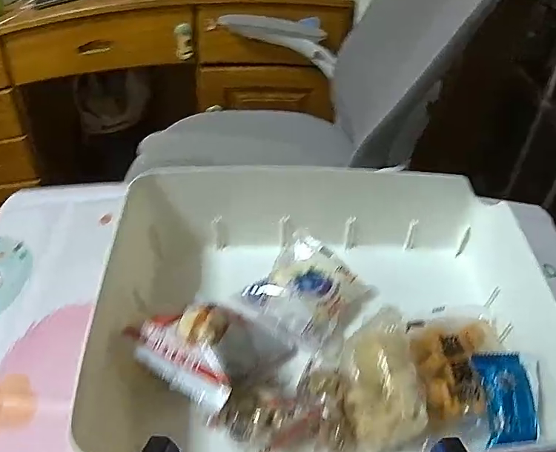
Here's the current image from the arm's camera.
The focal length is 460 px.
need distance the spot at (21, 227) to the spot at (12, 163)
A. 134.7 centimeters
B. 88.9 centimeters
B.
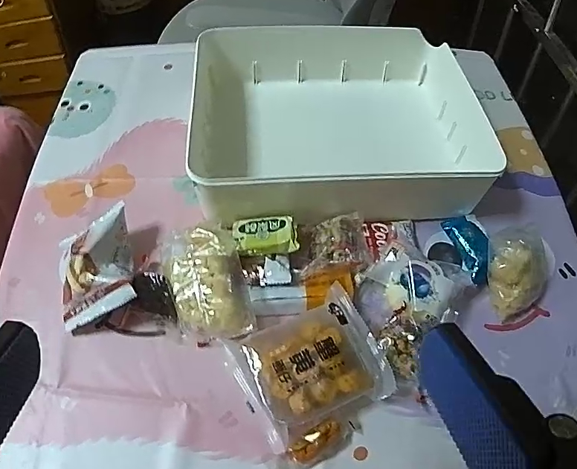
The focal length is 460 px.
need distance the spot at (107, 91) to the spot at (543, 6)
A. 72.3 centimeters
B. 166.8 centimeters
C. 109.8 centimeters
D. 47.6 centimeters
A.
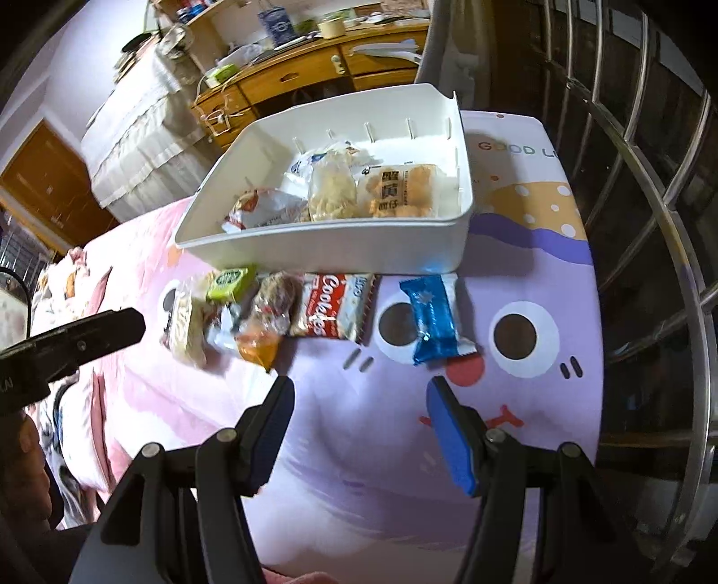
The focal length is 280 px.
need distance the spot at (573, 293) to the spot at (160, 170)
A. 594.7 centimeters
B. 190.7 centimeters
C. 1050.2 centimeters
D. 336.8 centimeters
B.
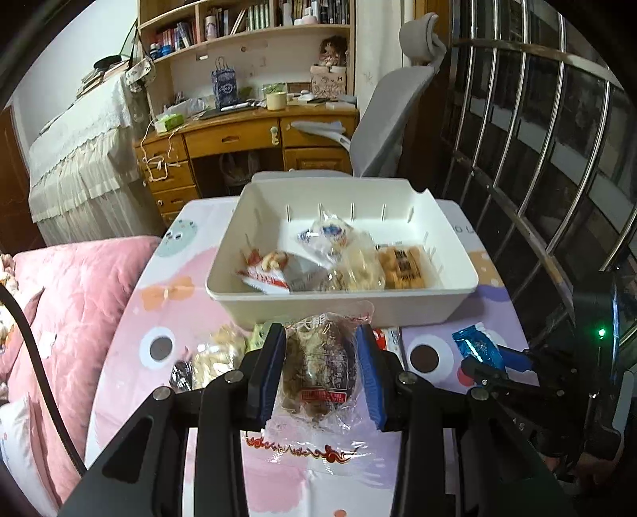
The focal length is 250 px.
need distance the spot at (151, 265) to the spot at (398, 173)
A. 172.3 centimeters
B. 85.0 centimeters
B.
